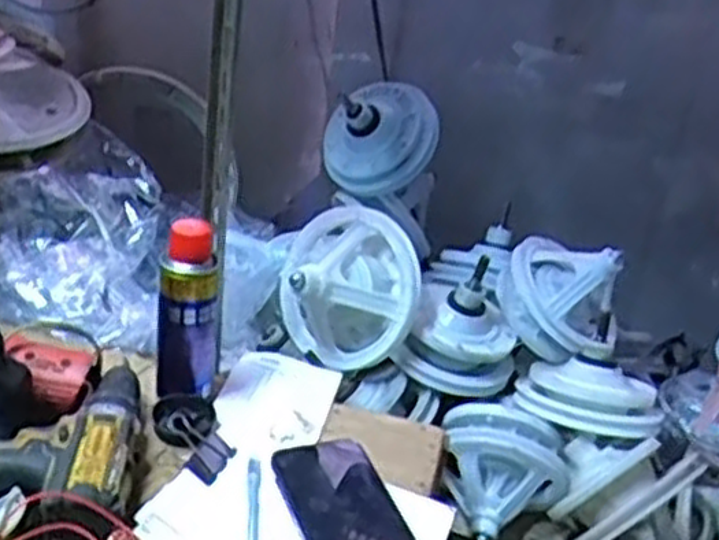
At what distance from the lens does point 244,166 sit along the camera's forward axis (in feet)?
4.462

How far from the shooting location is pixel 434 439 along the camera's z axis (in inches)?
33.09

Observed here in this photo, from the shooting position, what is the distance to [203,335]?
0.837 meters

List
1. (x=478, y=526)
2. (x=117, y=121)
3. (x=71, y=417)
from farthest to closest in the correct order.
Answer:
(x=117, y=121)
(x=478, y=526)
(x=71, y=417)

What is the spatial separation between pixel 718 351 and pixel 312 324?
0.491 metres

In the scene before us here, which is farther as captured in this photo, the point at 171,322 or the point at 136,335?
the point at 136,335

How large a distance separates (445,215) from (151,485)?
0.546 metres

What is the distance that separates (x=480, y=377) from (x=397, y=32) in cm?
60.0

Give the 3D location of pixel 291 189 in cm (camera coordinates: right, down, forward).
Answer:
(-10.2, -11.9, 140.7)

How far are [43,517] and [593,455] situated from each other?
20.49 inches

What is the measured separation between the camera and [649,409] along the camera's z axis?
3.149 feet

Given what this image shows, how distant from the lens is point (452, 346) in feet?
3.161

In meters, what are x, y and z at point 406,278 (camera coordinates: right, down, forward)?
(0.047, 0.009, 0.957)

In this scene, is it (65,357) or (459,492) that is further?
(459,492)

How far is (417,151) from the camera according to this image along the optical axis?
3.646 ft

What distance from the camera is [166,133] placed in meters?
1.581

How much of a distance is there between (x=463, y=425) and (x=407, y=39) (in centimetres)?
65.9

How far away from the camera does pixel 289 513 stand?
723mm

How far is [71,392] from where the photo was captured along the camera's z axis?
776 millimetres

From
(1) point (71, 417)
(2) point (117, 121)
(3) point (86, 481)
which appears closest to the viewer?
(3) point (86, 481)

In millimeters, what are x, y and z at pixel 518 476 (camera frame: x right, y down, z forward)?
(156, 203, 939)

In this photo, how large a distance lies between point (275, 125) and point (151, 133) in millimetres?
378
